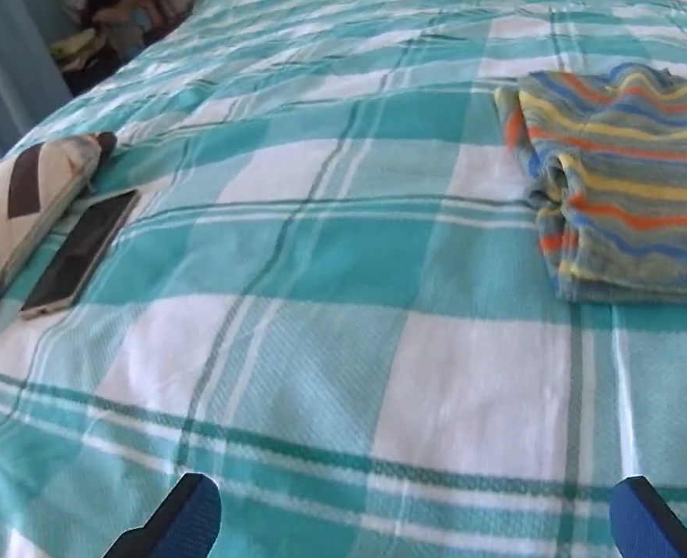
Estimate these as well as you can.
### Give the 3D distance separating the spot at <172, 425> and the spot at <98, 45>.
about 209.2 centimeters

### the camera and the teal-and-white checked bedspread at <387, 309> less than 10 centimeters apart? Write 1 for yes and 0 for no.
0

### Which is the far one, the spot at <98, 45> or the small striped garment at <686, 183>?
the spot at <98, 45>

